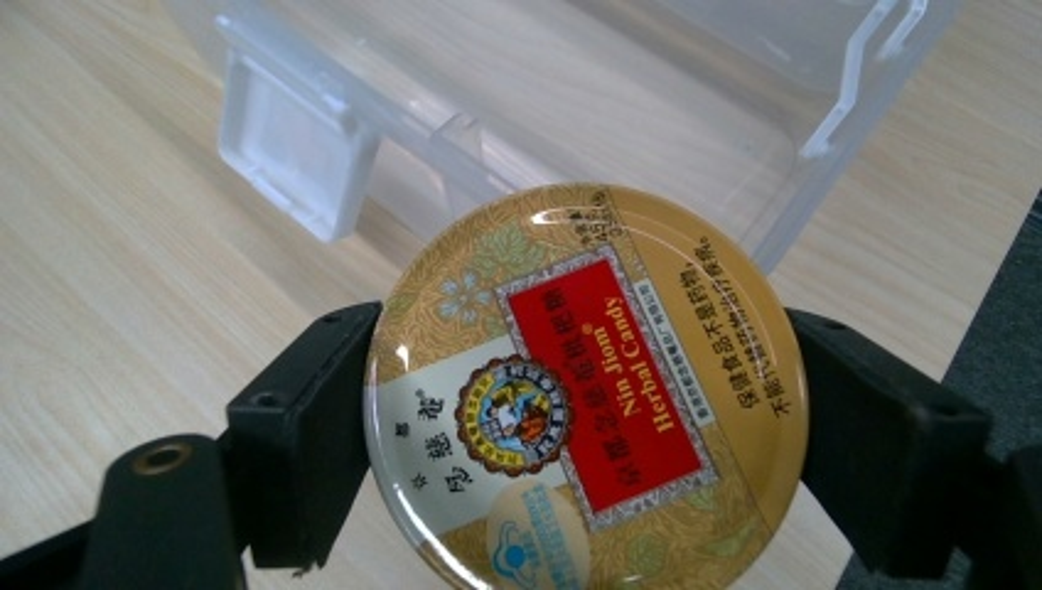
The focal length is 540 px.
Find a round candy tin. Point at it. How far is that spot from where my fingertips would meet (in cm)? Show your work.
Where the fingertips would meet: at (562, 325), depth: about 11.2 cm
Round candy tin: at (588, 397), depth: about 7.1 cm
Ahead = object depth - fingertip depth = 7.1 - 11.2 = -4.1 cm
Right of the fingertips: about 0.0 cm
Down from the fingertips: about 0.7 cm
Total distance = sqrt(ahead^2 + right^2 + down^2) = sqrt((-4.1)^2 + 0.0^2 + 0.7^2) = 4.2 cm
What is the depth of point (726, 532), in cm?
6.7
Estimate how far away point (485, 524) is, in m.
0.07
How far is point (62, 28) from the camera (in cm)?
31.0
